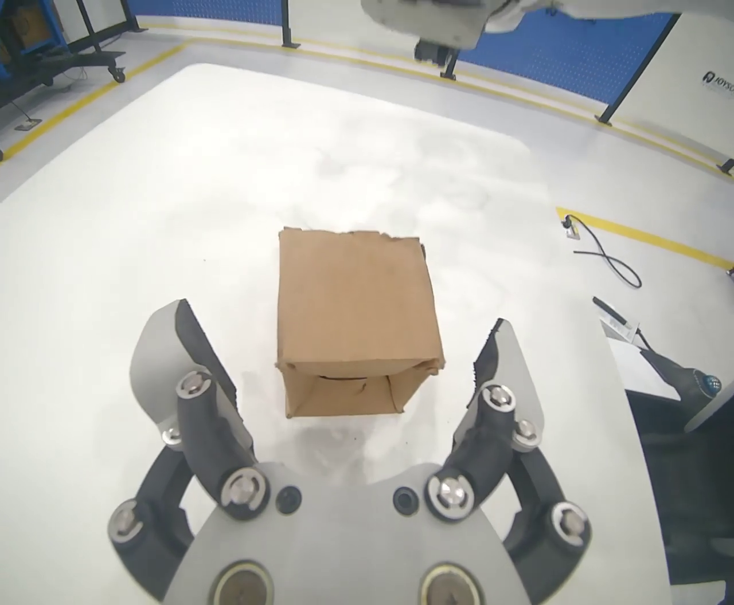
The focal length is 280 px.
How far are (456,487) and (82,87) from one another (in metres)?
2.774

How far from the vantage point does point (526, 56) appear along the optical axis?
6.925 ft

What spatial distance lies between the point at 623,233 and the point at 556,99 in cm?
181.4

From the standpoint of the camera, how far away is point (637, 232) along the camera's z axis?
1423 mm

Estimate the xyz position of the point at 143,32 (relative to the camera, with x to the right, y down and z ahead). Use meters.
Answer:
(-1.945, -2.576, 2.275)

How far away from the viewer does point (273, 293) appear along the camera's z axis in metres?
0.224

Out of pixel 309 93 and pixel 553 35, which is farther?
pixel 553 35

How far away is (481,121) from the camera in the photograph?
1927mm

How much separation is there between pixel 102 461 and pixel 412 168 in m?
0.406

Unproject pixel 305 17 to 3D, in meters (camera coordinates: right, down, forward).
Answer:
(-0.381, -2.445, 2.148)

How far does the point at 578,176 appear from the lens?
5.479 ft

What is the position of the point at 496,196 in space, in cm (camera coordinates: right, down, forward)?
(19.1, -14.6, 35.2)

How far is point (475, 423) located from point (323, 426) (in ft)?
0.395

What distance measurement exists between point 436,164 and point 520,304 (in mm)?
226

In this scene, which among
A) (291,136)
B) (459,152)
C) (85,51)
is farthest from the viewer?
(85,51)

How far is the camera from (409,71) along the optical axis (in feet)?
7.700

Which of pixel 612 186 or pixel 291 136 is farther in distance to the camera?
pixel 612 186

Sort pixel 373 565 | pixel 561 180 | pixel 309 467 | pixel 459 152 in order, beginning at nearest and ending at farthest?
pixel 373 565
pixel 309 467
pixel 459 152
pixel 561 180

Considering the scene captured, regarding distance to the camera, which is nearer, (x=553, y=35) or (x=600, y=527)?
(x=600, y=527)

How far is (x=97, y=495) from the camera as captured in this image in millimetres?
136

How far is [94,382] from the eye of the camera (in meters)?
0.167

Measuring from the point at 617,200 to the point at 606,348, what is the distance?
204.9cm

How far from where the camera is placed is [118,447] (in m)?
0.150
